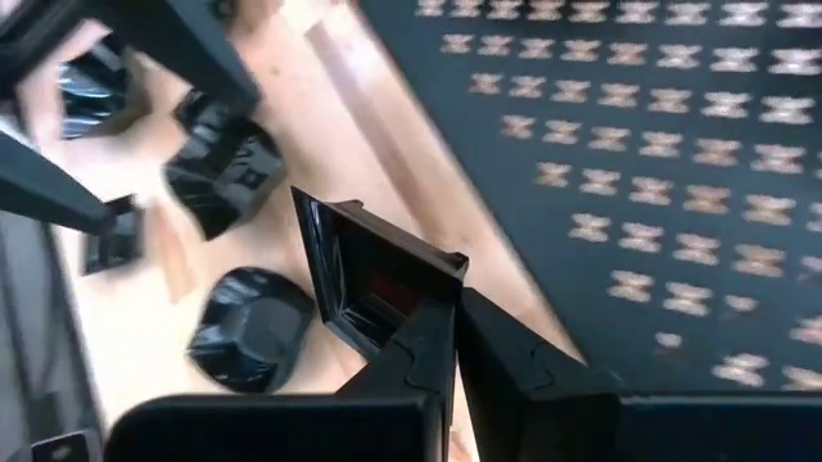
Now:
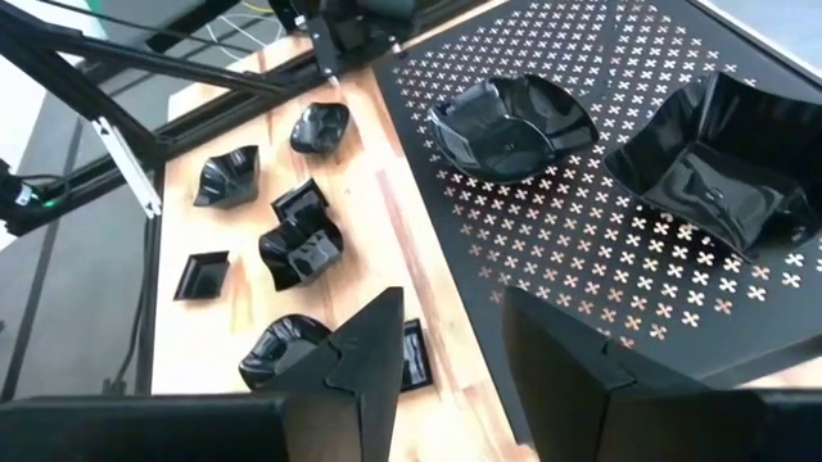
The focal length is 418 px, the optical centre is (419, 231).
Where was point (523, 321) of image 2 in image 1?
on the gripper
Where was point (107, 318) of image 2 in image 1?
hidden
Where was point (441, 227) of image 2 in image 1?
[429, 89]
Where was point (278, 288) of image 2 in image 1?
[210, 235]
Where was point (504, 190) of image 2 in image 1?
out of view
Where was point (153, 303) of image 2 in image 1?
[65, 281]
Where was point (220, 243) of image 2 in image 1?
[121, 185]
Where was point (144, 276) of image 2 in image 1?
[43, 248]
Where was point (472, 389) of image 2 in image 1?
hidden
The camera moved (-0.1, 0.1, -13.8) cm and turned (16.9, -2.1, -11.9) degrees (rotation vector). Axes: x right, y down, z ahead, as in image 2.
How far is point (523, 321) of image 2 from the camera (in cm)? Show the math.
In image 1: it moves with the camera, so can't triangulate
Depth by eye ≈ 8.8 cm
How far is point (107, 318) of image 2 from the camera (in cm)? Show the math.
In image 1: hidden, so can't triangulate
Depth by eye ≈ 170.9 cm
